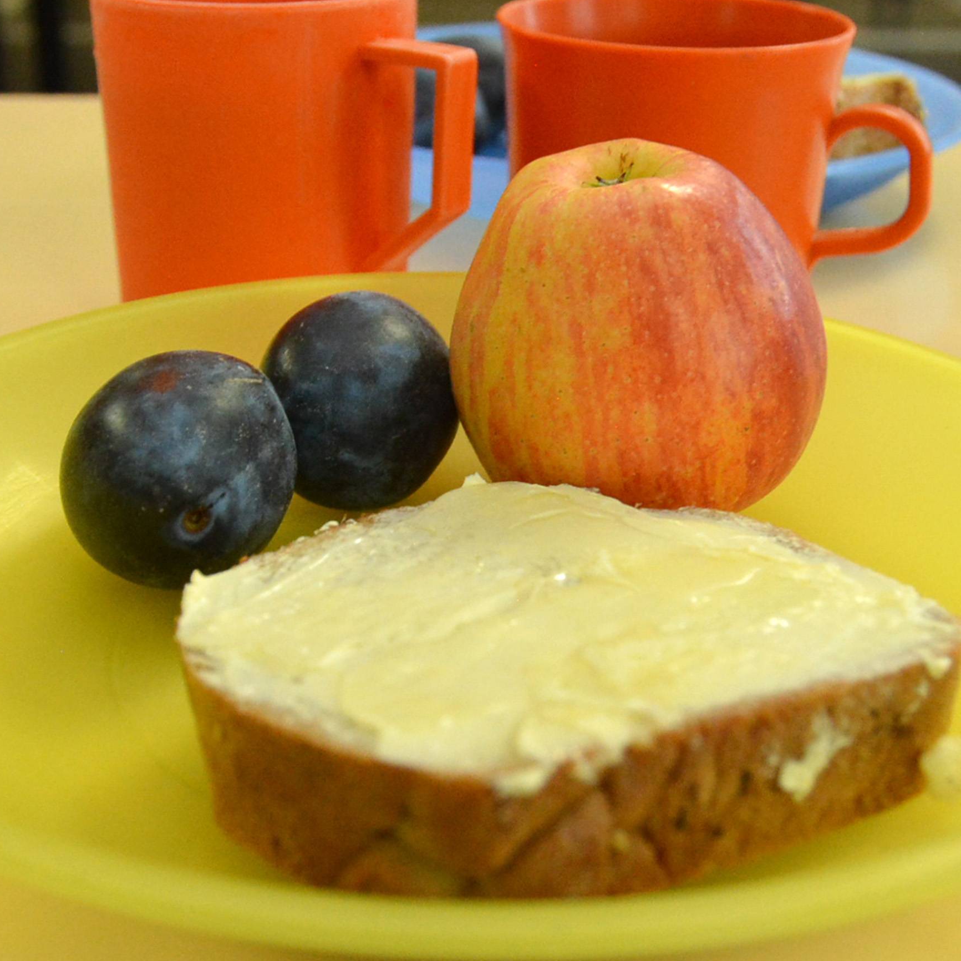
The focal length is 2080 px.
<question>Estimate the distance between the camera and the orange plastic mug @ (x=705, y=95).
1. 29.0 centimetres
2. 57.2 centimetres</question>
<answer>2</answer>
